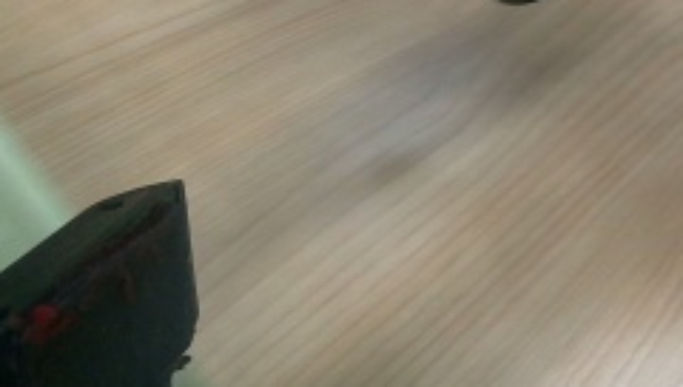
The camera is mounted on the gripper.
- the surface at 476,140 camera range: 0.231m
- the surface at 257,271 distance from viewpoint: 0.202m
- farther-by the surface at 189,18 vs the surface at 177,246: 0.163m
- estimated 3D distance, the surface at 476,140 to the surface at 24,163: 0.155m
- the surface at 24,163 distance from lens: 0.215m
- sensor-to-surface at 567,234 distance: 0.214m
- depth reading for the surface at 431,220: 0.214m
